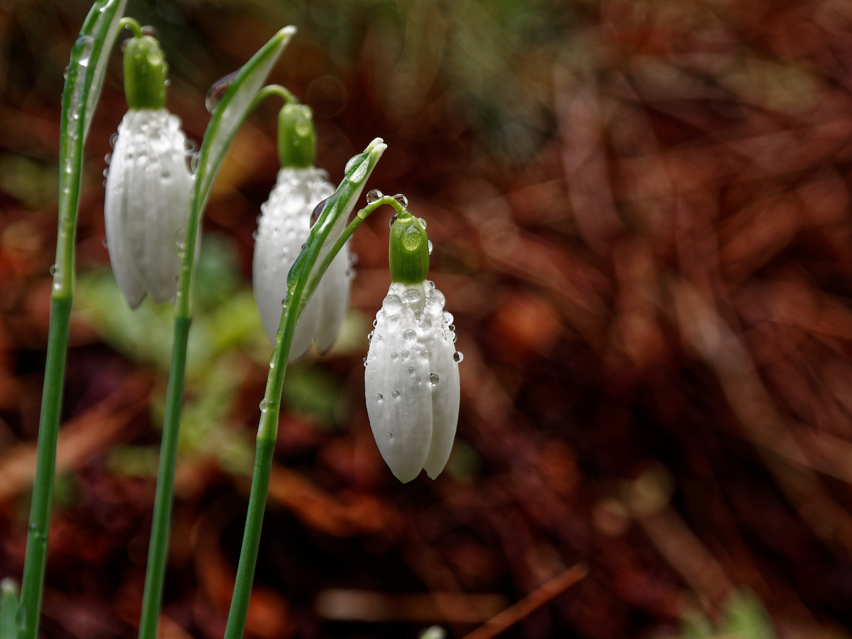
(1) Let me check the distance from the snowdrop flower at (147, 183) to the green ovary cap at (144, 73). Reply in plain English.
Solution: ~1.2cm
(2) Let me check the distance from the drooping white flower at (413, 381) to point (274, 233). Reply in plain English.
Solution: ~2.7cm
(3) Let me check the distance from point (399, 315) to point (155, 226). Reply in plain English.
Solution: ~3.0cm
(4) Estimate depth: the snowdrop flower at (147, 183). Reply in plain English.
Solution: It's 12.4cm away.
(5) How far does the camera sit from the drooping white flower at (413, 381)? Reply in plain English.
Solution: It's roughly 11.4cm from the lens.
(6) Work out how far the green ovary cap at (144, 73) is from the camera's viewpoint. Reply in plain English.
Solution: Depth: 12.4cm.
(7) Tell me the distance from the viewpoint to point (171, 225). Reply in plain English.
Solution: I'd estimate 12.5cm.
